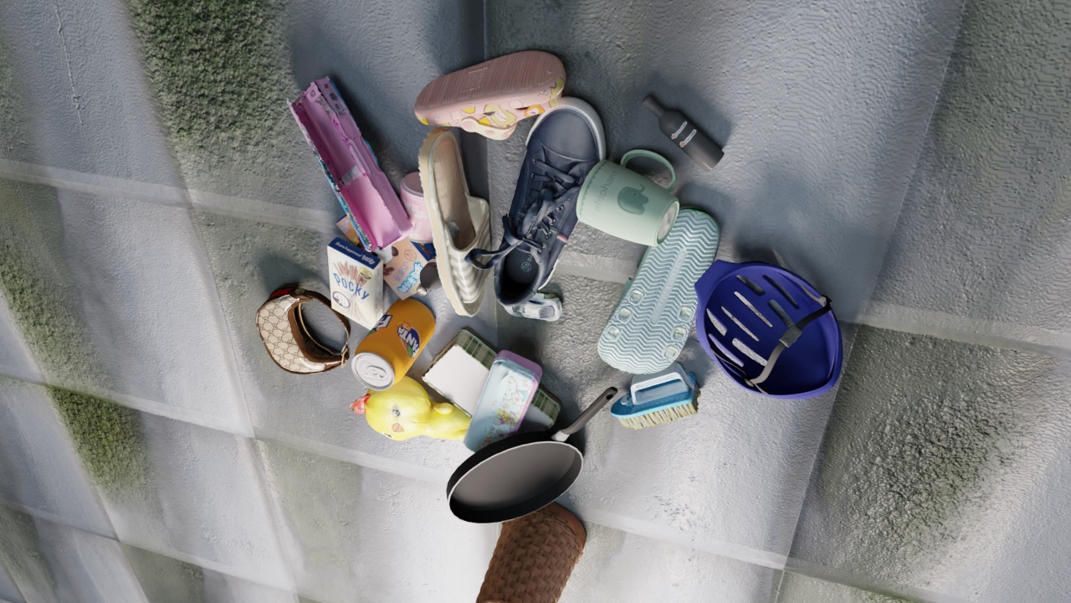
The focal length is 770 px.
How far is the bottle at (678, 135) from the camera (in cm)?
89.8
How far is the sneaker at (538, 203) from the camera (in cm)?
96.6
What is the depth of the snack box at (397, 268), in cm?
111.7
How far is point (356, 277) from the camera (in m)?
1.145
